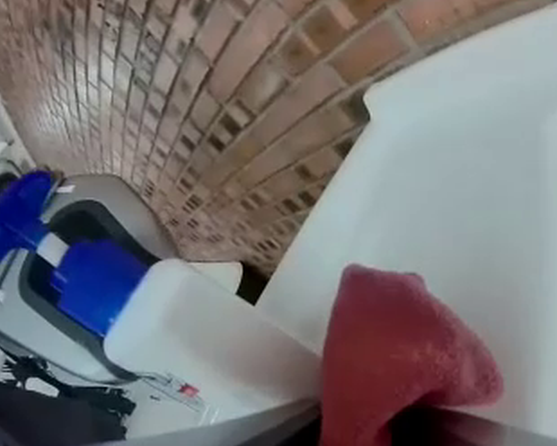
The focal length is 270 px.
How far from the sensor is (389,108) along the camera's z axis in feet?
1.116

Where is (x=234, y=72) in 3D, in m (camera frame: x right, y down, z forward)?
(-0.089, -0.273, 0.494)

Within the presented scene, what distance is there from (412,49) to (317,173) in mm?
328

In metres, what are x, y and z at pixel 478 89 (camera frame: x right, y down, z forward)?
(0.211, -0.162, 0.241)

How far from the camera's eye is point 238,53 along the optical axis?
1.492 feet

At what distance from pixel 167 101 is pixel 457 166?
2.239 ft

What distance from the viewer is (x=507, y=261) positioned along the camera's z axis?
112mm

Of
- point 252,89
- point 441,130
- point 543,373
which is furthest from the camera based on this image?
point 252,89

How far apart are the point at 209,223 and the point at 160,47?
2.496ft

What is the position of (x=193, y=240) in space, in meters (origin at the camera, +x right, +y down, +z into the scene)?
(-0.480, 0.088, 1.566)

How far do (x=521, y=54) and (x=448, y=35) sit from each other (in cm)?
9.1

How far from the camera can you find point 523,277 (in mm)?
100

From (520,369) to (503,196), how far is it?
0.370 ft

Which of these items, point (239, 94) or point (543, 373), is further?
point (239, 94)

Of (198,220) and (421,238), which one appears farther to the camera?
(198,220)

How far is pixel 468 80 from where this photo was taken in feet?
0.819

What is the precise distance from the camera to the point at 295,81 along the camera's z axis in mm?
441

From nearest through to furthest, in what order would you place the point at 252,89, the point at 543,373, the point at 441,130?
the point at 543,373 → the point at 441,130 → the point at 252,89

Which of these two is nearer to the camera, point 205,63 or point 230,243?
point 205,63

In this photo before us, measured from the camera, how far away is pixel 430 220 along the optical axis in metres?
0.180

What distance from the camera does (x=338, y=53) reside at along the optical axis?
360mm

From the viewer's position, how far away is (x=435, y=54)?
0.913ft

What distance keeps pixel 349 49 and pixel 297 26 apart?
8.3cm
